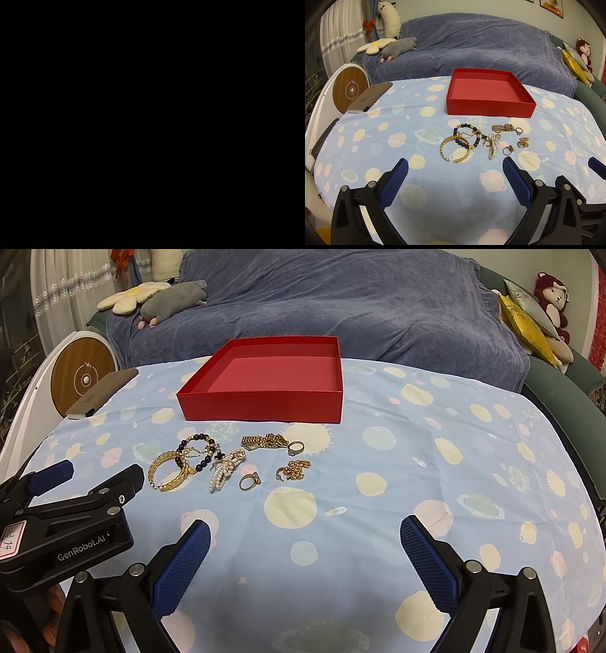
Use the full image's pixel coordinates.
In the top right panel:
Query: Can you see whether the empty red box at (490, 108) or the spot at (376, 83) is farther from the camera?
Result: spot at (376, 83)
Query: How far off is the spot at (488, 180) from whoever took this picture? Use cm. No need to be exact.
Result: 18
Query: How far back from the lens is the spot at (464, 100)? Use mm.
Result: 271
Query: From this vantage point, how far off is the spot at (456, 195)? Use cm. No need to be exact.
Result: 17
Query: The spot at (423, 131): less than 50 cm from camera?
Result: yes
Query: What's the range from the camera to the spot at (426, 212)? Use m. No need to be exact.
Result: 0.15
